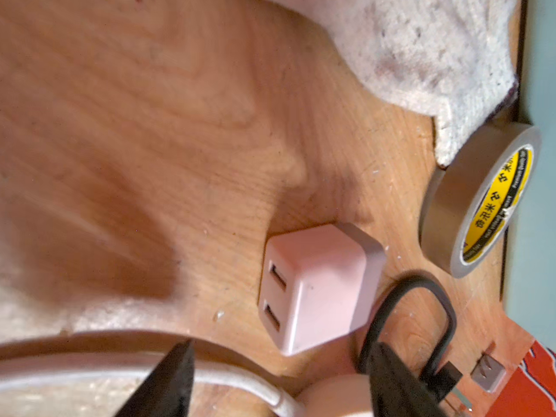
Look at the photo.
Question: What is the distance between the spot at <119, 1> and the pink cube plug @ <320, 286>, measured point to point? Use centimeters.
Answer: 9.9 centimetres.

Question: How much distance separates the camera from the spot at <119, 1>? Use centimeters.
Answer: 6.5 centimetres.

Question: Relative to the camera, is the spot at <433, 296> farther off than the pink cube plug @ <320, 286>? True or false?
Answer: True.

Question: How far away from the viewer does the spot at <393, 400> sit? Use centimeters.
Answer: 8.2 centimetres.

Question: how much behind the spot at <114, 141> is the spot at <256, 143>
Use centimeters.
Answer: 2.4 centimetres.

Question: Which is the more distant of the spot at <163, 162> and the spot at <466, 192>?
Answer: The spot at <466, 192>.

